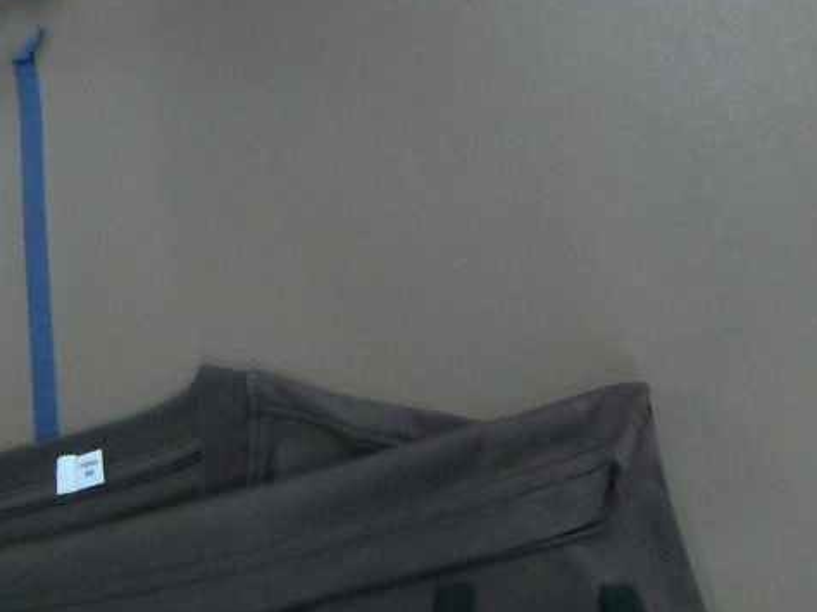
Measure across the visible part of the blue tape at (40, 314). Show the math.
Actual size ~ 16.1 cm
Edge pixels: (27, 42), (44, 440)
Size in pixels = sqrt((44 - 27)**2 + (440 - 42)**2) = 398 px
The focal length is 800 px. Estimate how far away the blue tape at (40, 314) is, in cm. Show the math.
Distance = focal length * actual size / size in pixels = 800 * 16.1 / 398 = 32.4 cm
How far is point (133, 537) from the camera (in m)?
0.28
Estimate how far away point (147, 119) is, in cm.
31.6
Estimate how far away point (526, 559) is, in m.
0.26
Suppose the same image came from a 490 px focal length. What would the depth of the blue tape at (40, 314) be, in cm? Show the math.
Distance = focal length * actual size / size in pixels = 490 * 16.1 / 398 = 19.8 cm
